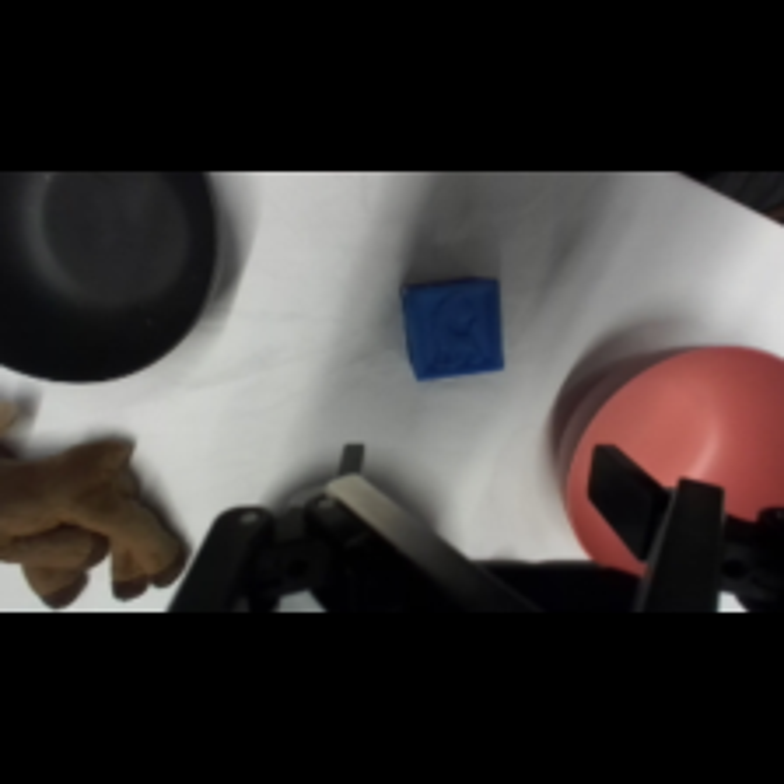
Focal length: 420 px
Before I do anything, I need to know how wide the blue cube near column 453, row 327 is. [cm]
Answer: Looks like 5.5 cm.
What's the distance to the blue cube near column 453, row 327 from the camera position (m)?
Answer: It's roughly 0.255 m from the lens.
